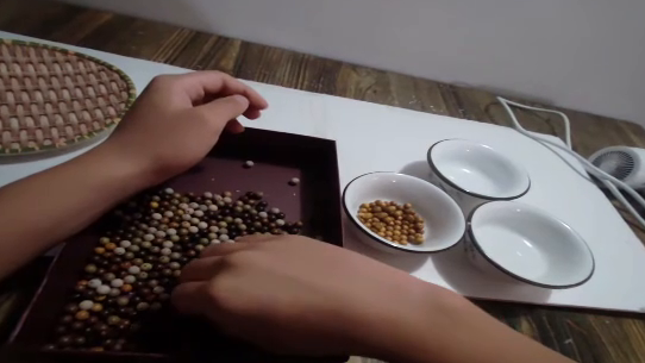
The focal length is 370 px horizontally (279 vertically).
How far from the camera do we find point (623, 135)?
685mm

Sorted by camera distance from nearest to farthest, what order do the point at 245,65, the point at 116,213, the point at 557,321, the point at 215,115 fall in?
1. the point at 215,115
2. the point at 116,213
3. the point at 557,321
4. the point at 245,65

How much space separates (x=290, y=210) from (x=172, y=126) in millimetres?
143

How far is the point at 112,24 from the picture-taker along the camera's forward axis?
0.543 meters

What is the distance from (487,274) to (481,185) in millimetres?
129

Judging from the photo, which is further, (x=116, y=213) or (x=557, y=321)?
(x=557, y=321)

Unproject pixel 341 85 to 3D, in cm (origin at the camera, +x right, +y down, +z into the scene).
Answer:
(2.5, -18.4, 57.0)

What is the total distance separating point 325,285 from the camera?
173mm

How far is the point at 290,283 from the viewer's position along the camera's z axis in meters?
0.171

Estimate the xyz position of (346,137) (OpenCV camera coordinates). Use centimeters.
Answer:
(2.6, -6.7, 44.9)

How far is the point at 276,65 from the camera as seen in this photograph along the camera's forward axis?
568mm

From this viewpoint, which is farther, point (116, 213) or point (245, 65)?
point (245, 65)

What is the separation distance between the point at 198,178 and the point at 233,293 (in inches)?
7.83

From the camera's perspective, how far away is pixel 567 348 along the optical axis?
0.313 m

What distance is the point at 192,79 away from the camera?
262 millimetres

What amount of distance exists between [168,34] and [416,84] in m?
0.390

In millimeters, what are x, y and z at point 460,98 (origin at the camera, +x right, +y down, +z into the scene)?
(221, -176, 641)

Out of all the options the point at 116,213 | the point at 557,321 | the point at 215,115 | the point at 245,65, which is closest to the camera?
the point at 215,115

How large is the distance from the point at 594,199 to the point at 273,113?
41.2 cm

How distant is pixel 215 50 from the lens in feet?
1.820

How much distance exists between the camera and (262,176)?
1.182 ft

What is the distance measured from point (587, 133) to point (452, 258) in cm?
50.4
